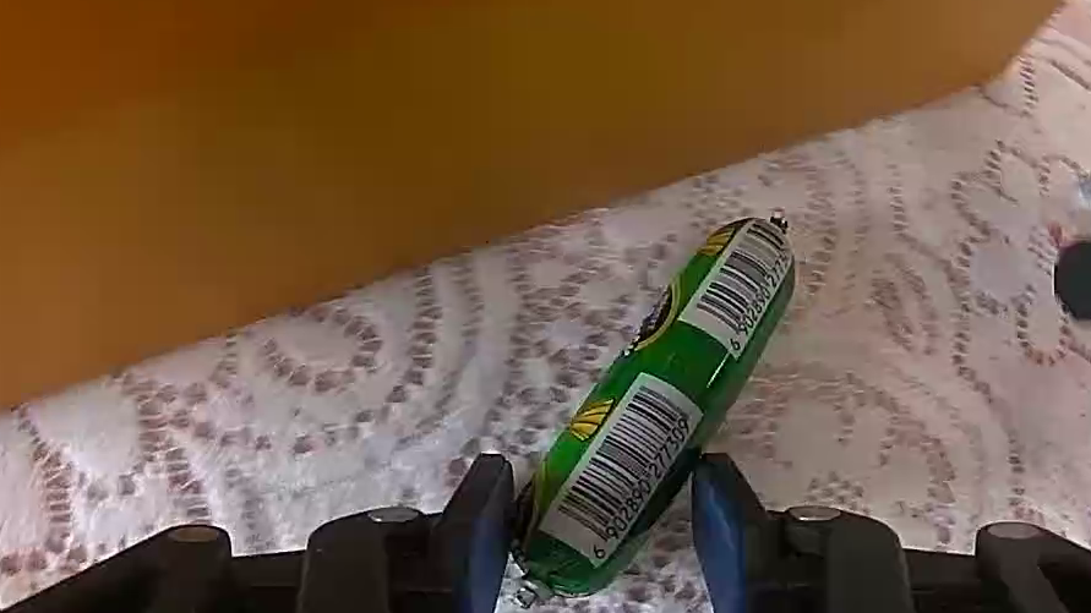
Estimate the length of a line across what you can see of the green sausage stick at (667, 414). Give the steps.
Actual size ~ 2.3 cm
Edge pixels: (603, 370), (709, 444)
Size in the image = sqrt((709 - 603)**2 + (444 - 370)**2) = 129 px
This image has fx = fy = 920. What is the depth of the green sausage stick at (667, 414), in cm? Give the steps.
Depth = focal length * actual size / size in the image = 920 * 2.3 / 129 = 16.4 cm
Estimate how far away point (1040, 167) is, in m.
0.237
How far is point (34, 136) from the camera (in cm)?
9.7
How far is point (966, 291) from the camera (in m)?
0.212
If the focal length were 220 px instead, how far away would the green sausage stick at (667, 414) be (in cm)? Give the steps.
Depth = focal length * actual size / size in the image = 220 * 2.3 / 129 = 3.9 cm
